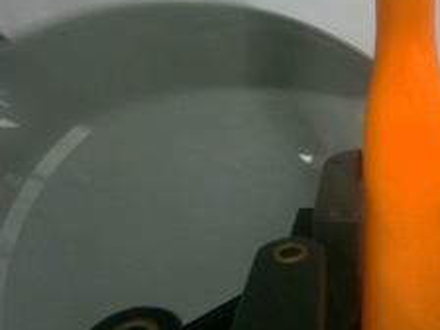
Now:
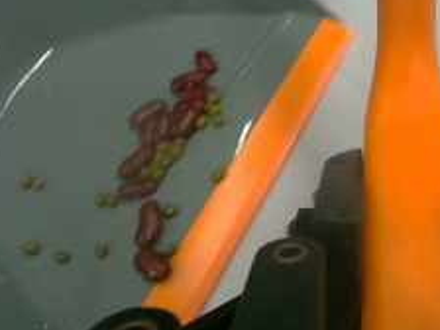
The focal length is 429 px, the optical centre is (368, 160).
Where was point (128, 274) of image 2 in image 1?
out of view
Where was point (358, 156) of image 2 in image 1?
on the gripper
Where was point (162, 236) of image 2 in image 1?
out of view
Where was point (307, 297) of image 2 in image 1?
on the gripper
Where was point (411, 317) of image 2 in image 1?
moved
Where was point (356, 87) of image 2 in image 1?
hidden
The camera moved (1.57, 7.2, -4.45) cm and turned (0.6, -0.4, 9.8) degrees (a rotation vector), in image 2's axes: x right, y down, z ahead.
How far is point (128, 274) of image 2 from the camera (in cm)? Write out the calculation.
In image 1: out of view, so can't triangulate
Estimated depth: about 15.6 cm
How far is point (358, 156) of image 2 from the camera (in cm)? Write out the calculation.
In image 1: it moves with the camera, so can't triangulate
Estimated depth: about 11.3 cm
